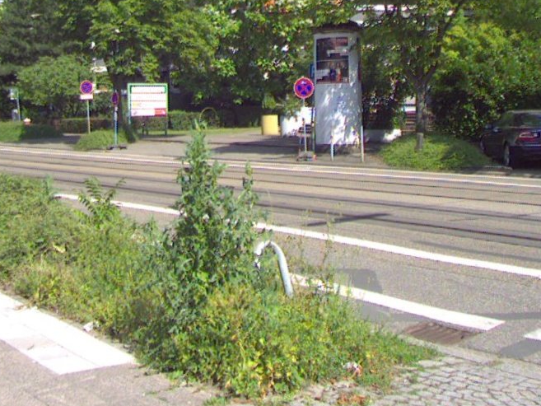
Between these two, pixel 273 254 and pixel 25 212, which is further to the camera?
pixel 273 254

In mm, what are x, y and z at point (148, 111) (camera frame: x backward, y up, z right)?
(-49323, 5361, -7477)

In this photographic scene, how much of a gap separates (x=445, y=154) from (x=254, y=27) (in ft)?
88.2

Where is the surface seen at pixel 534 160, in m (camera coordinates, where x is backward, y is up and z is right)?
(-22.49, 1.13, 6.81)

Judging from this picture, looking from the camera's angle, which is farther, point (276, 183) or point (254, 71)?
point (254, 71)

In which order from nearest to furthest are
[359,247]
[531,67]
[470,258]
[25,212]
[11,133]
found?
1. [25,212]
2. [470,258]
3. [359,247]
4. [531,67]
5. [11,133]

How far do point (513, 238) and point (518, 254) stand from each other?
2.73 feet

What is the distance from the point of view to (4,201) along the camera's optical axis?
8872mm

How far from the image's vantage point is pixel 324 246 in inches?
381

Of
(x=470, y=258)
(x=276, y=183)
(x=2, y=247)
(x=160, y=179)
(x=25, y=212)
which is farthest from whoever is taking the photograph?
(x=160, y=179)

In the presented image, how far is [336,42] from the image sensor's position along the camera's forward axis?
87.7 feet

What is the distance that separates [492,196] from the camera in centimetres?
1472

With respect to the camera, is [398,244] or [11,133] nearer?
[398,244]

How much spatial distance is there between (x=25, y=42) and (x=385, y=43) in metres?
36.5

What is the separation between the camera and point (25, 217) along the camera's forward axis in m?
8.26

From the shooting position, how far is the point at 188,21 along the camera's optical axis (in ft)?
128

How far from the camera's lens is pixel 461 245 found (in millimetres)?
9612

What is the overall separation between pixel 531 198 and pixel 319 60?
1442cm

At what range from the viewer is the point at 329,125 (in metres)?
27.1

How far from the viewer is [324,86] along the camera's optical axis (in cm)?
2705

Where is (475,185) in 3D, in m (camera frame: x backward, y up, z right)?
(-16.09, 0.35, 3.80)

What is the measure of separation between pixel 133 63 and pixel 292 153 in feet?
37.4

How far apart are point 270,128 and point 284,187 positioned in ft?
86.8
